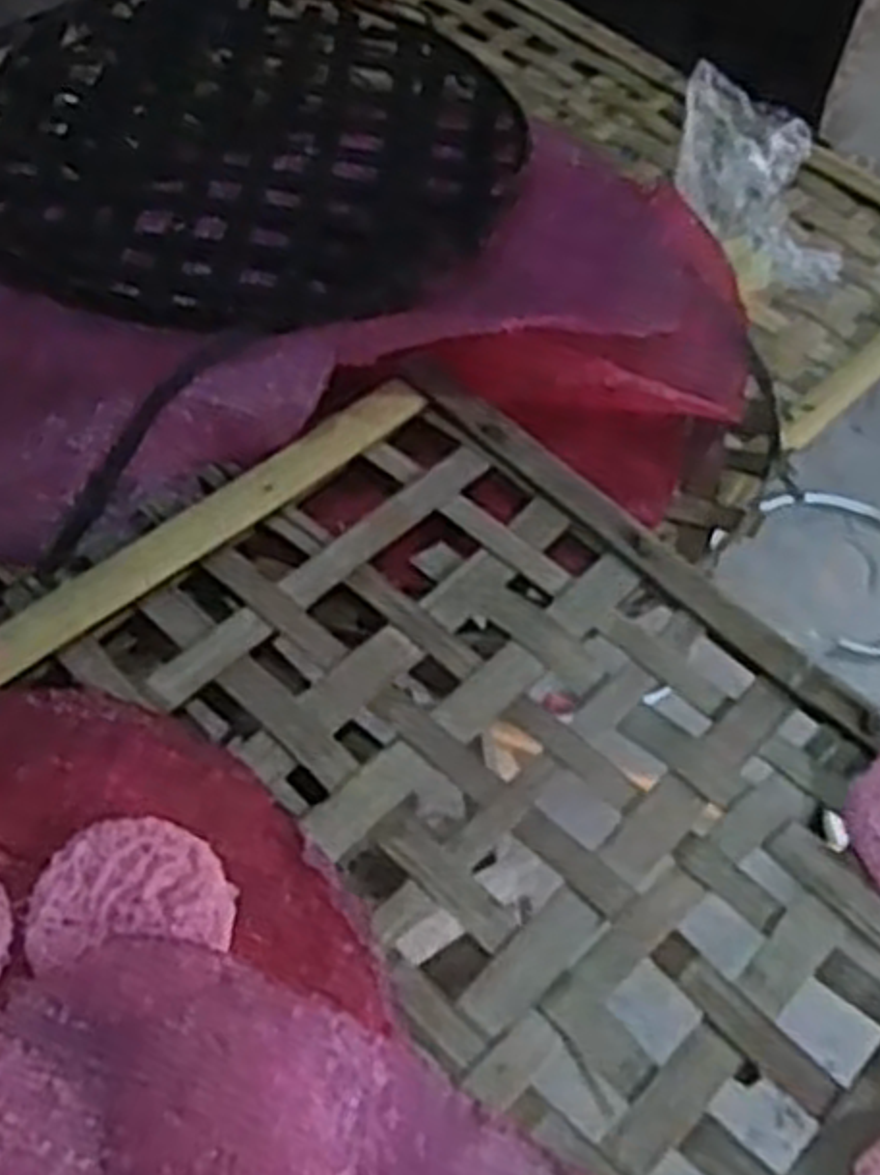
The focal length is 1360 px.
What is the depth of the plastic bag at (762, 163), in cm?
90.2
